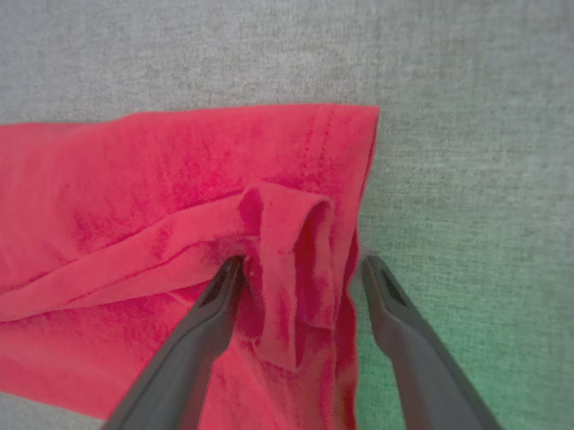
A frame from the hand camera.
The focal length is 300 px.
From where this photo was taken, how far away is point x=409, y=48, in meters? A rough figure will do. About 0.10 meters.
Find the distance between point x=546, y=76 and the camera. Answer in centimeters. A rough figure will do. About 9 centimeters.
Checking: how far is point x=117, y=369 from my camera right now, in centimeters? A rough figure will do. About 12 centimeters.
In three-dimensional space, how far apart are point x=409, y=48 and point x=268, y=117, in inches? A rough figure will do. About 2 inches.
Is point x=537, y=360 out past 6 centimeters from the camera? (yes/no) Yes.
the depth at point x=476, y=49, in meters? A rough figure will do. About 0.09 meters.
